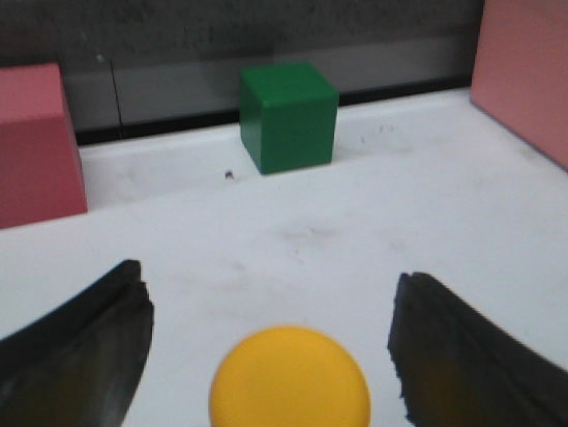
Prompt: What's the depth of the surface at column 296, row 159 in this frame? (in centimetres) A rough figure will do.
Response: 32 centimetres

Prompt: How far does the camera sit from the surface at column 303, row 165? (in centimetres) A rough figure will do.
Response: 32 centimetres

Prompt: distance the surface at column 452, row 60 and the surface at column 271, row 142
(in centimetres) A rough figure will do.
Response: 19 centimetres

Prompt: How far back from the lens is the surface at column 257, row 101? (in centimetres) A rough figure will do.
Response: 30 centimetres

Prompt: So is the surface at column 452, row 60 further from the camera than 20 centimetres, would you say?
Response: yes

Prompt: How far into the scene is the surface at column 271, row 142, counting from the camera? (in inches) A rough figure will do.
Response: 12 inches

